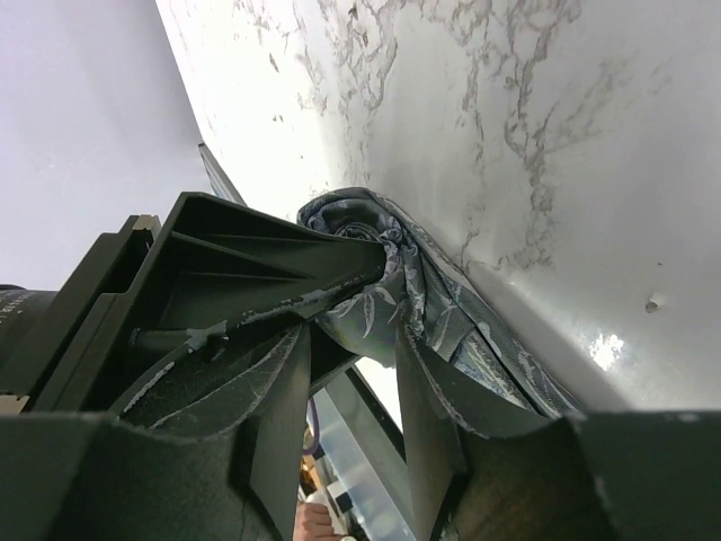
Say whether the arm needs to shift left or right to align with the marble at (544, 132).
Hmm, right.
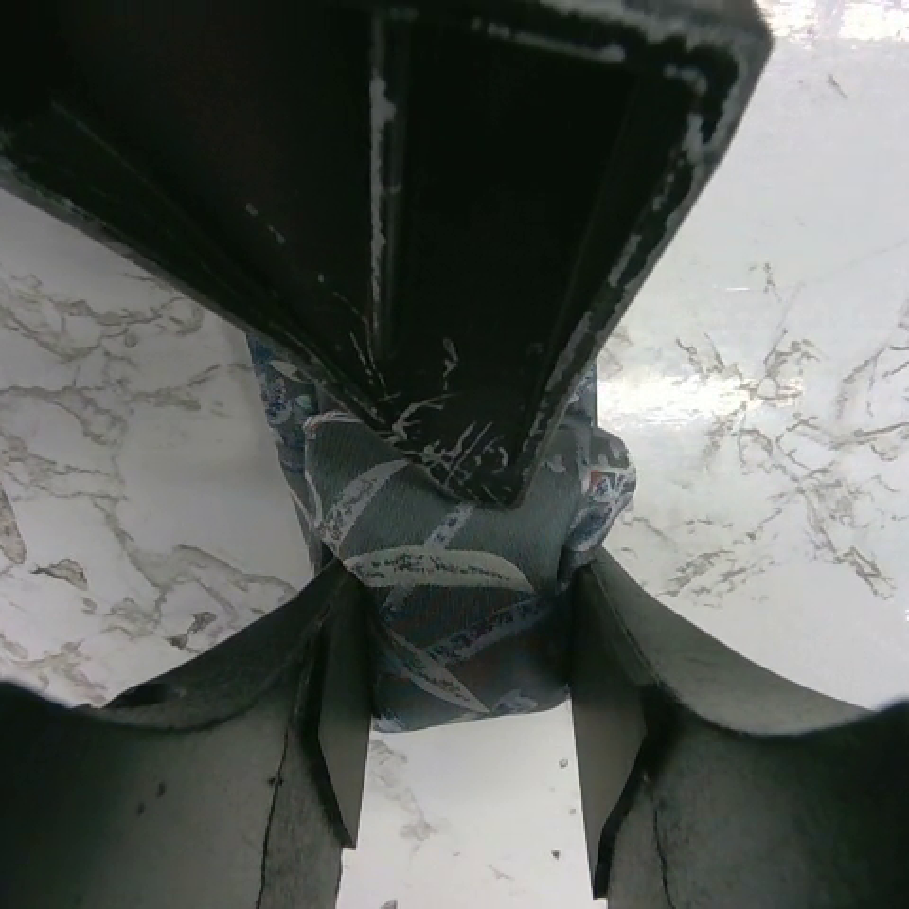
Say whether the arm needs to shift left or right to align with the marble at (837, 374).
Hmm, right.
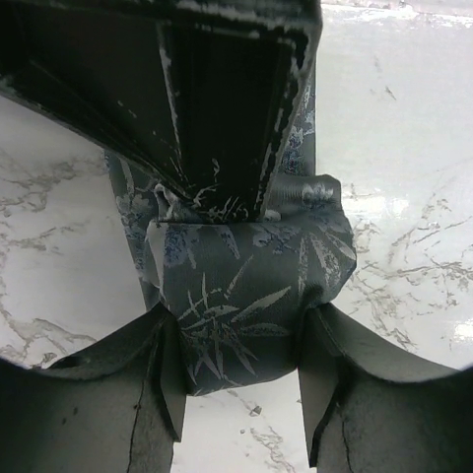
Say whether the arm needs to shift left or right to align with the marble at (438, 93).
Hmm, right.
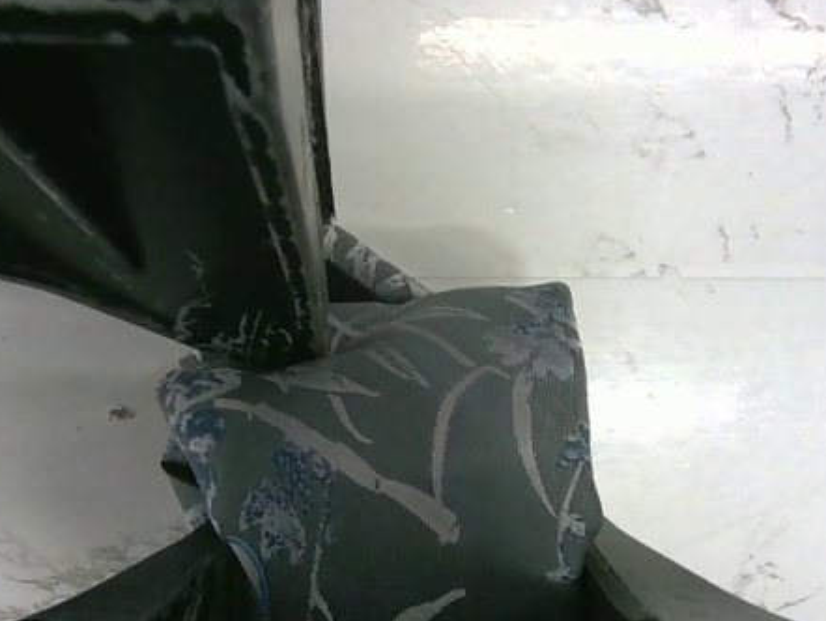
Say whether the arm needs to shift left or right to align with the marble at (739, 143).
Hmm, right.
